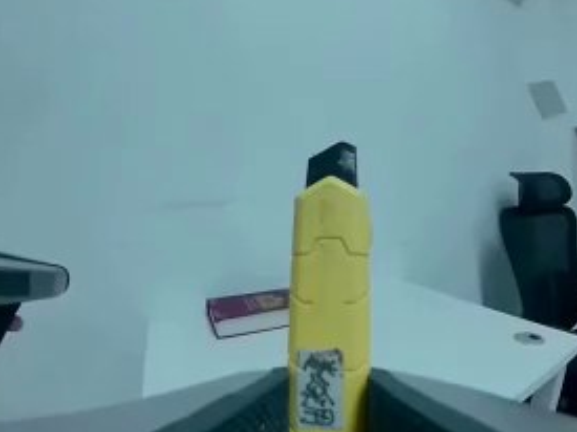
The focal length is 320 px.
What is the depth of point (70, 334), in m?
0.626
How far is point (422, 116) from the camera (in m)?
1.121
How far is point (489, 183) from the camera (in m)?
1.340
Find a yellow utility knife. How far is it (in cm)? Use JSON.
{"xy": [330, 263], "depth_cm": 11.2}
